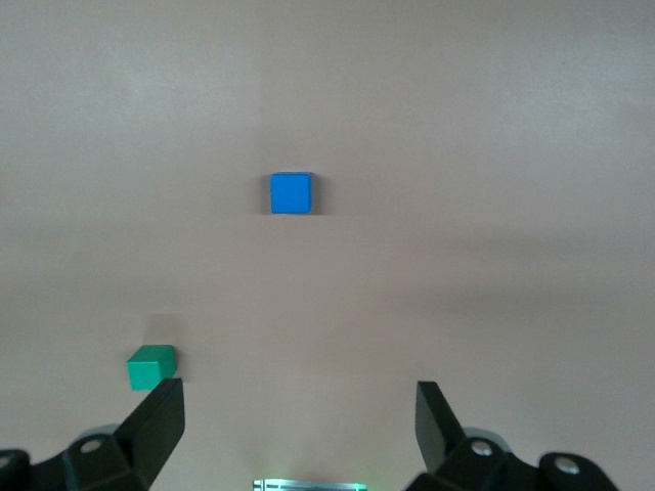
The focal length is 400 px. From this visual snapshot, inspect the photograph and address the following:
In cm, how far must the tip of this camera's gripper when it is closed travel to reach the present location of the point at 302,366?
47.8

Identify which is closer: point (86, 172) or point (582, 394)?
point (86, 172)

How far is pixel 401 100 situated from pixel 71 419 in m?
0.730

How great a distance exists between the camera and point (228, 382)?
2.079ft

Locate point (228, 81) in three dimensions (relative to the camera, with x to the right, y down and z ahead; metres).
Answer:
(-0.133, -0.218, 0.517)

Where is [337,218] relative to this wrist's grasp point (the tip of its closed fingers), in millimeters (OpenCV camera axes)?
(21, -100, 397)

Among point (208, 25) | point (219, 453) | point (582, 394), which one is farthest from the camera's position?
point (219, 453)

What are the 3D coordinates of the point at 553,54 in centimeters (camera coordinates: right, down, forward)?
(28.4, -24.5, 49.9)

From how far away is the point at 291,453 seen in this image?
0.667 meters

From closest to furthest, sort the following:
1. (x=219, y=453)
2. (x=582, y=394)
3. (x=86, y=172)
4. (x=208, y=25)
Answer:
(x=208, y=25) < (x=86, y=172) < (x=582, y=394) < (x=219, y=453)

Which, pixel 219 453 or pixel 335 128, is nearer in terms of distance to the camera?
pixel 335 128

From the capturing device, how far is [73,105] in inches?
20.83

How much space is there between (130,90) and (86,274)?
0.913 feet

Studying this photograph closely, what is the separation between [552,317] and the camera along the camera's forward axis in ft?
1.936

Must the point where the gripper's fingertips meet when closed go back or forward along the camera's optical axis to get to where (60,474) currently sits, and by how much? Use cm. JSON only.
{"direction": "back", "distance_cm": 6.5}

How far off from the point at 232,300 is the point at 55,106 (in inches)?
14.06

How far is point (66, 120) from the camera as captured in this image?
53.4 cm

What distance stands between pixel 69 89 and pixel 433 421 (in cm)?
61.4

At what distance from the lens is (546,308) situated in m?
0.587

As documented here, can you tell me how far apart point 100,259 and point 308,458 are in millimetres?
466

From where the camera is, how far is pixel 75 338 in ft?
2.031

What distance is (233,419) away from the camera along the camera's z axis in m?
0.652

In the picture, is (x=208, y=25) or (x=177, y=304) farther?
(x=177, y=304)

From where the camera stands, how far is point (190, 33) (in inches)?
19.81

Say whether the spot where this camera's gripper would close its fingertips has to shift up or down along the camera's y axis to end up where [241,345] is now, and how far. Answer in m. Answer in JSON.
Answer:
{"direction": "down", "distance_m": 0.093}

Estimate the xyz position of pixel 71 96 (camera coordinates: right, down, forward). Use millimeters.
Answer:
(-348, -202, 526)

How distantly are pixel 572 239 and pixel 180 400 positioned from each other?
0.577 metres
